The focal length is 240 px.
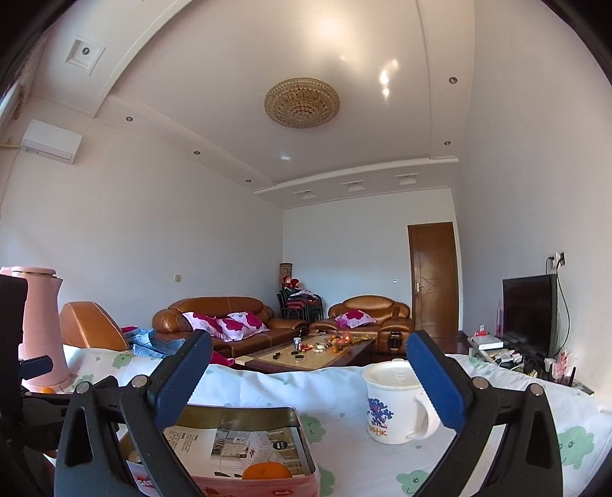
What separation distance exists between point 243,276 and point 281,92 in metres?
2.91

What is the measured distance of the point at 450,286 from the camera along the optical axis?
373.3 cm

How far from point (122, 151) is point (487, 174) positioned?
4241mm

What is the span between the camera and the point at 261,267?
14.286 ft

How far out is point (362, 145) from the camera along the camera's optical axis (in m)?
2.92

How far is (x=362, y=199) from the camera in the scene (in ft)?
14.98

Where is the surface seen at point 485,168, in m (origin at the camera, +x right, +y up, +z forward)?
(1.967, 1.056, 1.898)

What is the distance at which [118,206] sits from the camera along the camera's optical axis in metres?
1.97

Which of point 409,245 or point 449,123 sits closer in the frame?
point 449,123

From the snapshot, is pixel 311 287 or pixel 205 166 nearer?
pixel 205 166

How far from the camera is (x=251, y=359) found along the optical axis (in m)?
1.64

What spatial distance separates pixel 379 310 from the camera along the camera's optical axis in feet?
12.16

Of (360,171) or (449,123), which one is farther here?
(360,171)

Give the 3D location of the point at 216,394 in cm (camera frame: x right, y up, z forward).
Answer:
(-15.3, -21.7, 32.4)

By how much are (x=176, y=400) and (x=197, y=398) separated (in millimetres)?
330

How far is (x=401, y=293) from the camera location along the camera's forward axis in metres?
4.03

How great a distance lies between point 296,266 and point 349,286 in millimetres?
1212
